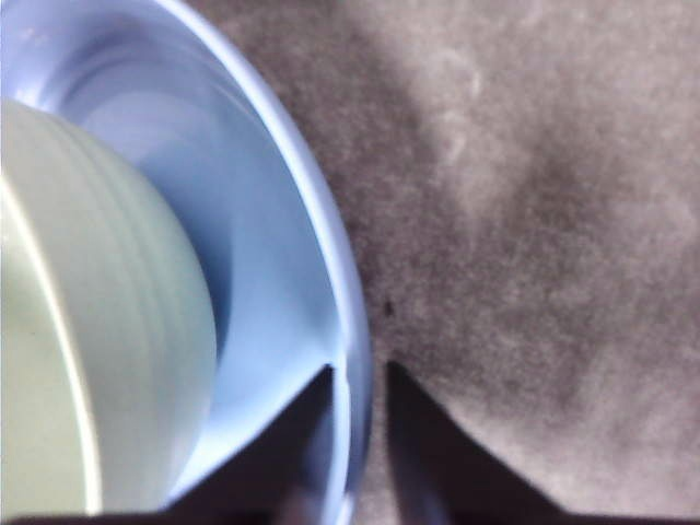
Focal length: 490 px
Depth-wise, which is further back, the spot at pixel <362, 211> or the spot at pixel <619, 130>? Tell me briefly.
Farther: the spot at pixel <362, 211>
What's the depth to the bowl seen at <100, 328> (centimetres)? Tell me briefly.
The bowl seen at <100, 328> sits about 9.4 cm away.
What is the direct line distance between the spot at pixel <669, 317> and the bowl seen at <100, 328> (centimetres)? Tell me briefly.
Just about 10.6 cm.
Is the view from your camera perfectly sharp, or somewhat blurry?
Somewhat blurry
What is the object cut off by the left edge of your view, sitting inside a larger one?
A pale green bowl or cup
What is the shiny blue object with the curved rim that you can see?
It is a blue bowl.
